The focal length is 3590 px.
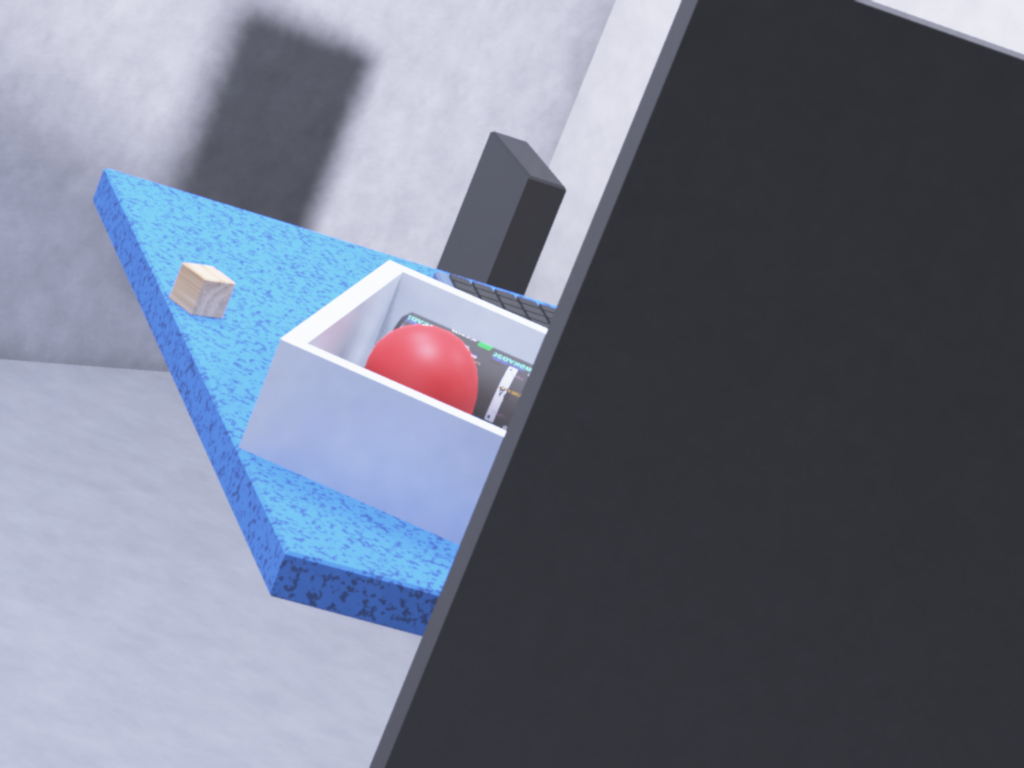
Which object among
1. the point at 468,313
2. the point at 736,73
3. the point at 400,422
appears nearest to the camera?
the point at 736,73

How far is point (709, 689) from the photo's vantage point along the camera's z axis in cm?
183.3

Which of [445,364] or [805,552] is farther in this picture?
[445,364]

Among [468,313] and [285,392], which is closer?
[285,392]

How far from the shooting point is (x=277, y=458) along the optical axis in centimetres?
222.2

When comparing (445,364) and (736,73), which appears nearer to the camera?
(736,73)

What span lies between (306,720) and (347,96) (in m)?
1.389

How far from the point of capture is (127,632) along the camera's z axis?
14.345 feet

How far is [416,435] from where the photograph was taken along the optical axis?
7.225 feet

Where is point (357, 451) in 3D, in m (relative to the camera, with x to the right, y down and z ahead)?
(-0.095, 0.042, 2.211)

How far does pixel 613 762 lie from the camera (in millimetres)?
1834

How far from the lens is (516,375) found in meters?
2.349

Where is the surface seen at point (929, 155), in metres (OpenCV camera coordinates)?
(0.204, -0.112, 1.756)

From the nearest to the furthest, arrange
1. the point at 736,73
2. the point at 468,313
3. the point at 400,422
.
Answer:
1. the point at 736,73
2. the point at 400,422
3. the point at 468,313

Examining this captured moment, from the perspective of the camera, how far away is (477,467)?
7.214ft

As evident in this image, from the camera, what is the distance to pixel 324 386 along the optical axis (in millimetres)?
2207

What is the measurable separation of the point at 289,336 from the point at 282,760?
202.0 centimetres

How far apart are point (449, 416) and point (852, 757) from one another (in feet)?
1.407

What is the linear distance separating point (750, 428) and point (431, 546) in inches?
17.42

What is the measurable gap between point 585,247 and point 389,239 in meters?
3.909

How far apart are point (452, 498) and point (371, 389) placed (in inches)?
3.29

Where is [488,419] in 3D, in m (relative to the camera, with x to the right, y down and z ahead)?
(-0.015, 0.023, 2.340)

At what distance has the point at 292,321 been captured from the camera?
254.3cm
